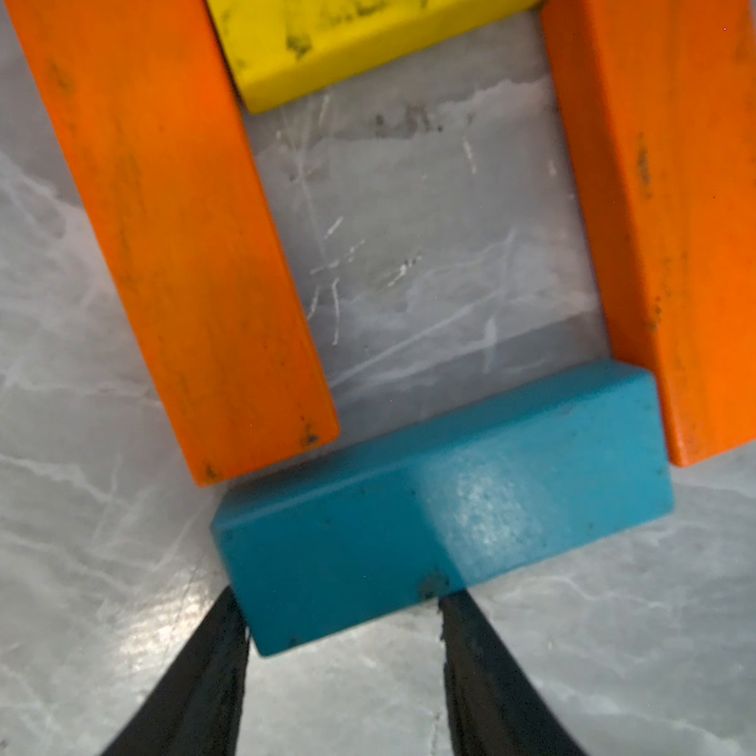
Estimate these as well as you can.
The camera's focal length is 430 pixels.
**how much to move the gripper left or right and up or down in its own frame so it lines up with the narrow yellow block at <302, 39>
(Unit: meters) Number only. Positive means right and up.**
(-0.008, 0.101)

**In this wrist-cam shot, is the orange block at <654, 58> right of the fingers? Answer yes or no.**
Yes.

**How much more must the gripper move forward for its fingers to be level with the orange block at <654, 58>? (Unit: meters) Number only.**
0.029

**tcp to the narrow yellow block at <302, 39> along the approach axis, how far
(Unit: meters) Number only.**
0.023

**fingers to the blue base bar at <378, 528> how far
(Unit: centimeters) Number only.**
2.5

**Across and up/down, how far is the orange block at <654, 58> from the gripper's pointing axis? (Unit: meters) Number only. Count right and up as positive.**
(0.054, 0.099)

